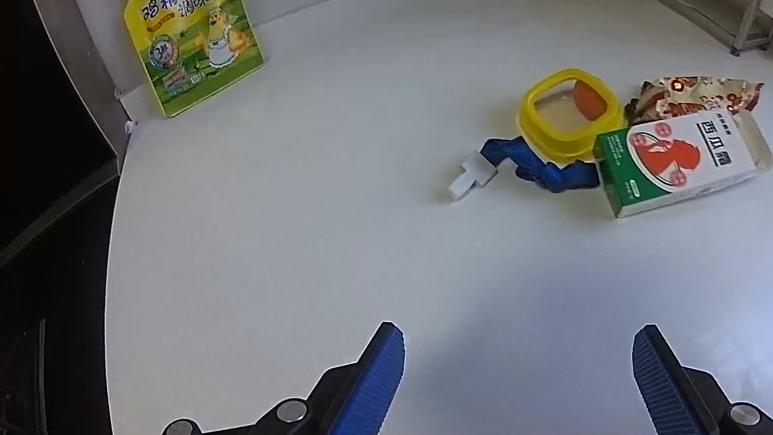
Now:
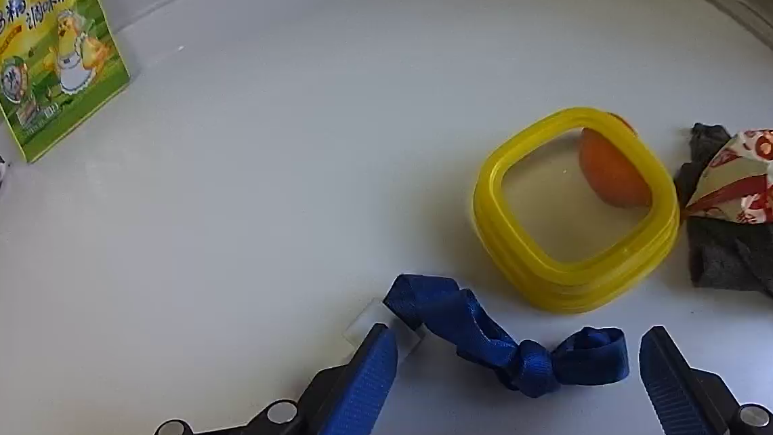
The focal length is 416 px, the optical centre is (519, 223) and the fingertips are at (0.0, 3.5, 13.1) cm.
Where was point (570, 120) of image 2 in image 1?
[568, 75]
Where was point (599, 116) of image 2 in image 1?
[581, 71]
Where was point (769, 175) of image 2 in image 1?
[678, 98]
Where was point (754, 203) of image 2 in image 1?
[666, 110]
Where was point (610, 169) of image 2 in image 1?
[588, 97]
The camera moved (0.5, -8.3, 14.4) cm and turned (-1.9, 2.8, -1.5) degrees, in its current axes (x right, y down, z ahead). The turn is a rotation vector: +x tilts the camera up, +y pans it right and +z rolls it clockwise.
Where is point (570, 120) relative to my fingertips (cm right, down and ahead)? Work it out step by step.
Match in image 1: (568, 75)
Lens distortion: too large to triangulate
Depth by eye ≈ 15.0 cm
Right of the camera = (x - centre x) * depth / focal length = (570 - 519) * 15.0 / 416 = 1.8 cm
Down from the camera = (y - centre y) * depth / focal length = (120 - 223) * 15.0 / 416 = -3.7 cm
Offset = (right, down, depth) - fingertips = (1.8, -3.7, 15.0) - (0.0, 3.5, 13.1) = (1.8, -7.2, 1.9) cm
Between the fingers? no
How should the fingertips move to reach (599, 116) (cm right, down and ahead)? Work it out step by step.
Match in image 1: (581, 71)
Lens distortion: too large to triangulate
Depth by eye ≈ 14.9 cm
Right of the camera ≈ 3.0 cm
Down from the camera ≈ -4.0 cm
Offset = (right, down, depth) - fingertips = (3.0, -4.0, 14.9) - (0.0, 3.5, 13.1) = (3.0, -7.5, 1.8) cm
Between the fingers? no
